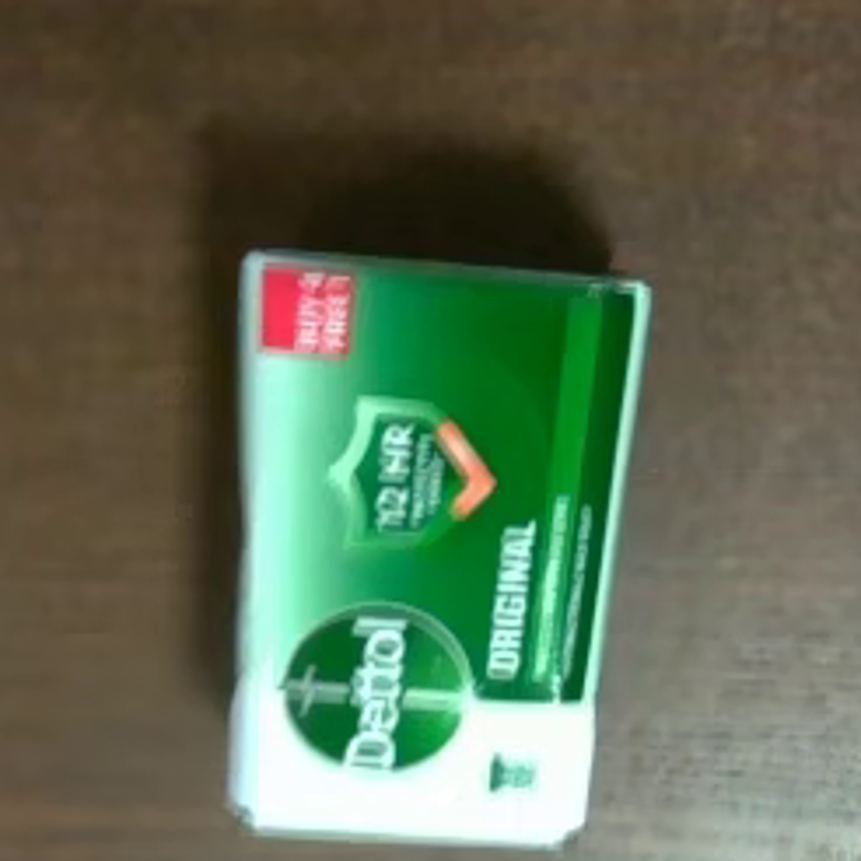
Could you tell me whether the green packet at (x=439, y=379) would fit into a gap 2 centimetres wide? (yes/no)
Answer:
no
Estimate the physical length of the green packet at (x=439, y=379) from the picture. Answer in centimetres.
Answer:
approximately 8.7 centimetres
